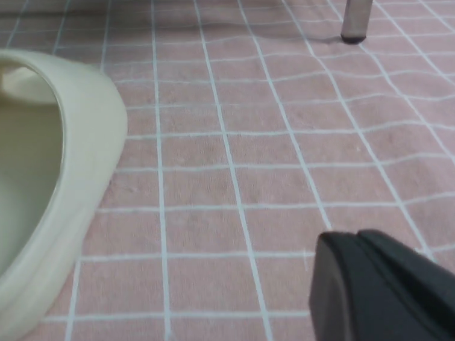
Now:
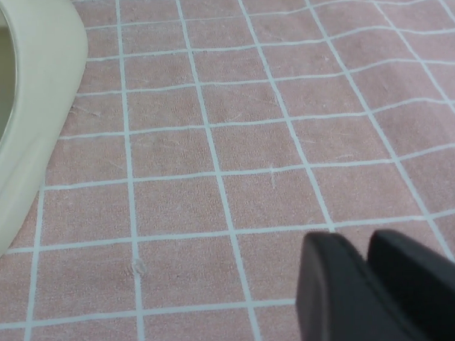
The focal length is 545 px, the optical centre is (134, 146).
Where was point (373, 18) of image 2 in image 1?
[404, 113]
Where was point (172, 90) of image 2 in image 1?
[207, 171]
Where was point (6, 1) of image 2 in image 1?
[59, 82]
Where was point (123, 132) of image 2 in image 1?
[159, 208]
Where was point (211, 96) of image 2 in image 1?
[245, 178]
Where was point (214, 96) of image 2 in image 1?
[248, 178]
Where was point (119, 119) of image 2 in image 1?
[154, 195]
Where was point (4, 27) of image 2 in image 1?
[52, 105]
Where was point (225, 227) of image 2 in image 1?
[257, 308]
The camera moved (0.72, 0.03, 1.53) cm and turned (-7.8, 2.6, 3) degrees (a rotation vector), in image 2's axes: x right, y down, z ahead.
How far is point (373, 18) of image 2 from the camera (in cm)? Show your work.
Same point in image 1: (404, 113)
Lens distortion: small
With the camera's turn undone = (404, 113) rotated by (7.8, -2.6, -3) degrees = (375, 25)
Shift in y = 25 - 18 = 7 px, too small to triangulate
Depth by eye ≈ 39.7 cm
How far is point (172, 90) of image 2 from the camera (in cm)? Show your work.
Same point in image 1: (207, 171)
Lens distortion: small
With the camera's turn undone = (207, 171) rotated by (7.8, -2.6, -3) degrees = (181, 94)
Shift in x = 181 - 172 = 9 px, too small to triangulate
Depth by eye ≈ 35.4 cm
